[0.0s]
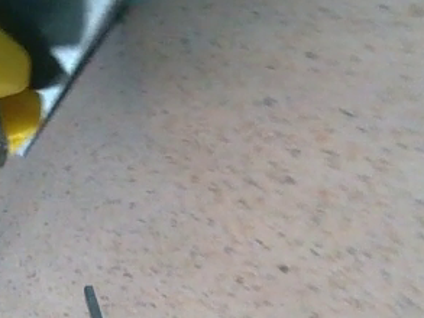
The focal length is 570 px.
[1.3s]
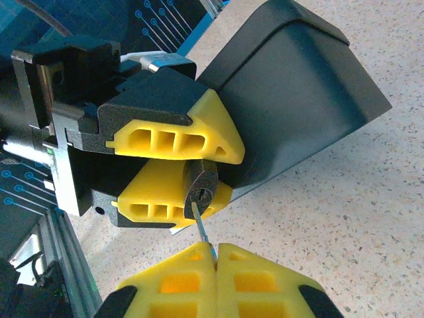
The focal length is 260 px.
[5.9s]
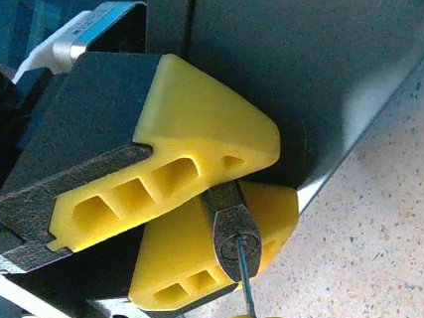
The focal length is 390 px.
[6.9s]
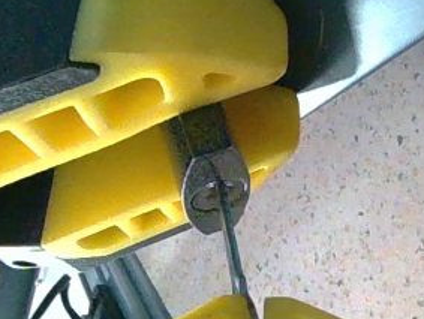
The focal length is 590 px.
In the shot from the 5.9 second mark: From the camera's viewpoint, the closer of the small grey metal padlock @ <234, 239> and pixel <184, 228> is the small grey metal padlock @ <234, 239>.
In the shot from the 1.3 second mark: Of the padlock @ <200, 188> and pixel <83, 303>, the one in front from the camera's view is the padlock @ <200, 188>.
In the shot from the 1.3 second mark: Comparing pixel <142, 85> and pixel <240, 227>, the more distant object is pixel <240, 227>.
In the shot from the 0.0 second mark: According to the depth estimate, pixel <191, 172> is 11.1 inches from the camera.
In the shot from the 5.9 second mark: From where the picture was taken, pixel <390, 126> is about 9.5 inches away.
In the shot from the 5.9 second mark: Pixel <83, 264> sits 5.3 inches from the camera.
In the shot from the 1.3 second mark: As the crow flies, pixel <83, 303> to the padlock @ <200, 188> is 14.9 inches.
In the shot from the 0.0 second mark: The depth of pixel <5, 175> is 16.4 inches.
